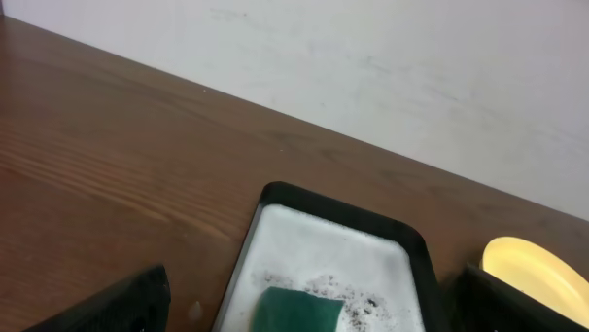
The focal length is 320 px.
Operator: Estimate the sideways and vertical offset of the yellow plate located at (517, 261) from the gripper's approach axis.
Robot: 26.7 centimetres right / 21.4 centimetres down.
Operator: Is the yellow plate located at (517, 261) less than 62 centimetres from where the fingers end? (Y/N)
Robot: Y.
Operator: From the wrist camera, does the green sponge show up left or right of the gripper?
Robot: Left.
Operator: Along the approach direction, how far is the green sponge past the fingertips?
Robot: Approx. 9.6 centimetres.
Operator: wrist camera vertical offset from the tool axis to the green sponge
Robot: 13.4 centimetres down.
